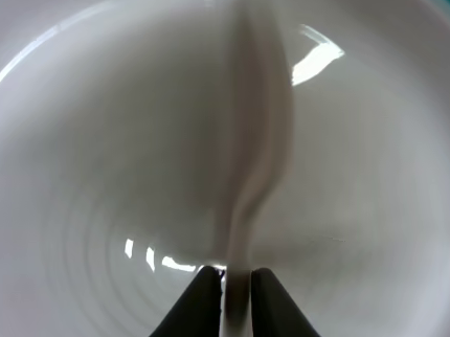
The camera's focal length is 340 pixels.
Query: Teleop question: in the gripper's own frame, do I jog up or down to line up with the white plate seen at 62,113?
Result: Go up.
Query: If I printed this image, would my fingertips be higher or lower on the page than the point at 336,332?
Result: The fingertips are higher in the image.
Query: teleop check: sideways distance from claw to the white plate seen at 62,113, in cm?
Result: Best guess: 5.0 centimeters to the left.
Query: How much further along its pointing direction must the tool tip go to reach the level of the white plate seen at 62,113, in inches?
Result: Still 0.9 inches.
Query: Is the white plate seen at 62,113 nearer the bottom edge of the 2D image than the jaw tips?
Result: No.
